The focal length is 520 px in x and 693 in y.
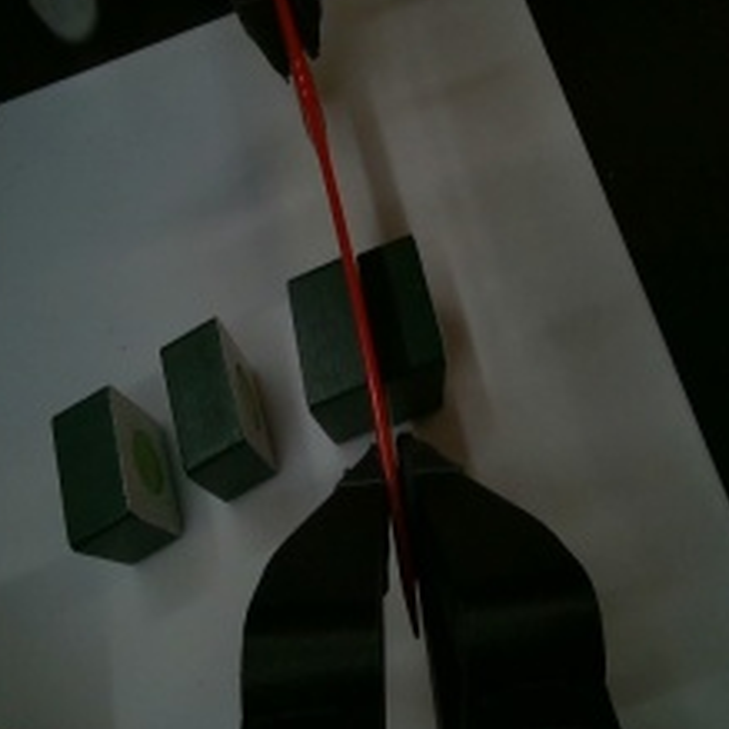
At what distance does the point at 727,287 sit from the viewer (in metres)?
0.162

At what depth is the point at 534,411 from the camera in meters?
0.161

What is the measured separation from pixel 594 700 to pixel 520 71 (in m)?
0.176

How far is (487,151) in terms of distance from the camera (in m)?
0.188

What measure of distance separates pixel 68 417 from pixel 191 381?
0.124 feet

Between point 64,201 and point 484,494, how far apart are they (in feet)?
0.631

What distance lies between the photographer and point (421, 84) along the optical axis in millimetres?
200

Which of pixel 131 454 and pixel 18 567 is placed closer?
pixel 131 454

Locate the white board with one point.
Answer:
(88,231)

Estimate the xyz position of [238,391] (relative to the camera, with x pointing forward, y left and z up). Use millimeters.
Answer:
(150, 36, -6)

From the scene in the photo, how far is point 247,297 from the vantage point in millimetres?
186

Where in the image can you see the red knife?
(327, 181)

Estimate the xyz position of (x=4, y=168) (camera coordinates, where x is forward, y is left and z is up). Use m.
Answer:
(0.217, 0.149, 0.061)

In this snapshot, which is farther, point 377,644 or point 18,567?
point 18,567

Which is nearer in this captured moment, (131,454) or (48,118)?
(131,454)

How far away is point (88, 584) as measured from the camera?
0.547 feet

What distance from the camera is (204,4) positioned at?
227 mm

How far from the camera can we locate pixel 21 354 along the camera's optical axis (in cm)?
19.3

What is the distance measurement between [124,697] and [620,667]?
0.146 metres

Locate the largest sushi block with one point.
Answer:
(377, 331)
